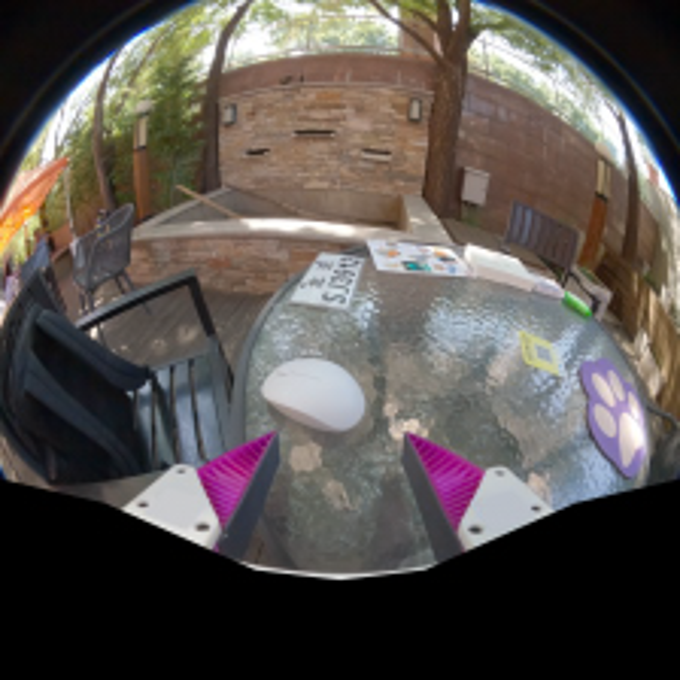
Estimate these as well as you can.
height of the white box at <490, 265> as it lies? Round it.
1 in
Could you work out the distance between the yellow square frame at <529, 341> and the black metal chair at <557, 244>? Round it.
52 in
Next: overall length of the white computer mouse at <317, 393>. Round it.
3 in
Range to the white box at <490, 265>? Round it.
19 in
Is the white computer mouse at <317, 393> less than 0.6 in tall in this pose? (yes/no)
no
